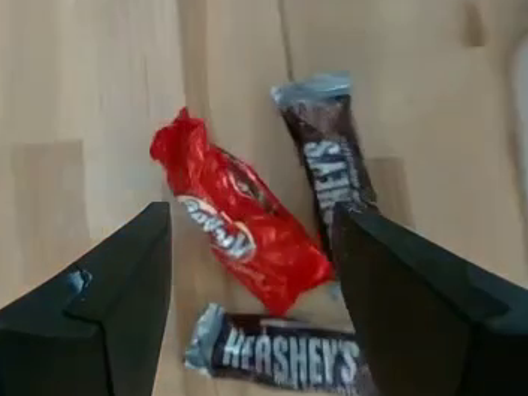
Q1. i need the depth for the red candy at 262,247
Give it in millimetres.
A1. 177 millimetres.

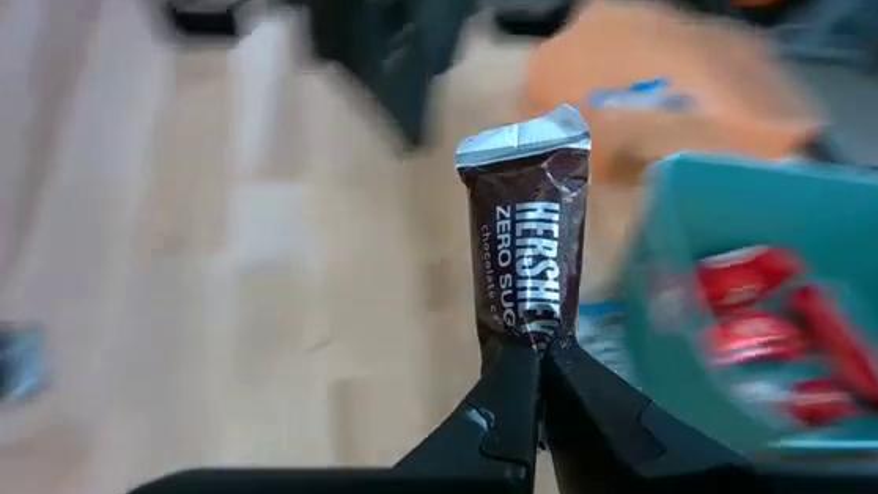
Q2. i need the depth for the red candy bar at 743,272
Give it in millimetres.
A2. 300 millimetres.

